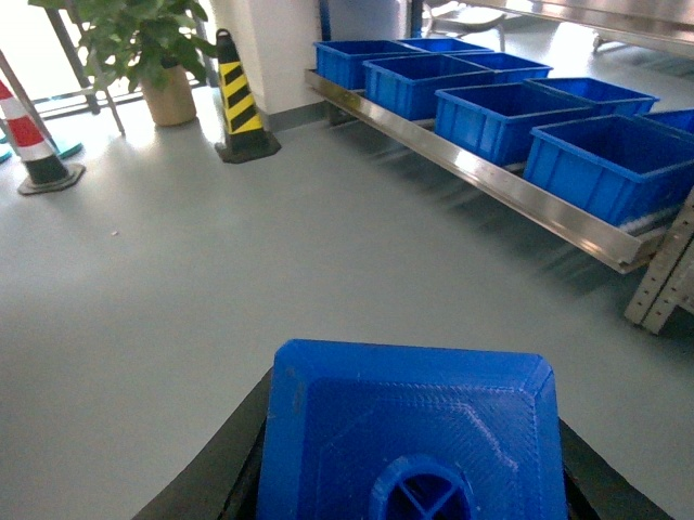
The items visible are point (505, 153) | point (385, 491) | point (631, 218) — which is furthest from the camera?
point (505, 153)

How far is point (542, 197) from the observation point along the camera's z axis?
1.334 metres

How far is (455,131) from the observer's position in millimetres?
1616

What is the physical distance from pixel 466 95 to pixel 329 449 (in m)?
1.867

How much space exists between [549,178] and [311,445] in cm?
144.2

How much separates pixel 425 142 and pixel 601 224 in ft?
2.506

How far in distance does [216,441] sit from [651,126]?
1827 millimetres

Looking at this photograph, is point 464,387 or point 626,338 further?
point 626,338

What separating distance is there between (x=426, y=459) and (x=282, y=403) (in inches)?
0.91

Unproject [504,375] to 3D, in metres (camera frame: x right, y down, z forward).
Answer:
(0.023, 0.016, 0.068)

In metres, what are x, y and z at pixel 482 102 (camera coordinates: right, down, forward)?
(0.523, -0.692, 1.793)

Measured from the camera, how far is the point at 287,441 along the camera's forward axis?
0.213ft

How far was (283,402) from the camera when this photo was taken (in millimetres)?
67

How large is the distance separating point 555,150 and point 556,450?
4.591 ft

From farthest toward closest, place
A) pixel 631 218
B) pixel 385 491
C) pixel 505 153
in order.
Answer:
pixel 505 153 > pixel 631 218 > pixel 385 491

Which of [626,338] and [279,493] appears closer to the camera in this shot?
[279,493]

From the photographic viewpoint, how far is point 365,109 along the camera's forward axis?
2029 mm

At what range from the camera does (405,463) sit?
0.203 feet

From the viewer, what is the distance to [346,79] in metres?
2.126

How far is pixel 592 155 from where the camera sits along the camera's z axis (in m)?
1.190

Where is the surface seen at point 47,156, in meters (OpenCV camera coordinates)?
(-1.569, -0.581, 2.225)

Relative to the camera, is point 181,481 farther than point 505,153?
No

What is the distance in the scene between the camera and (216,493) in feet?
0.199
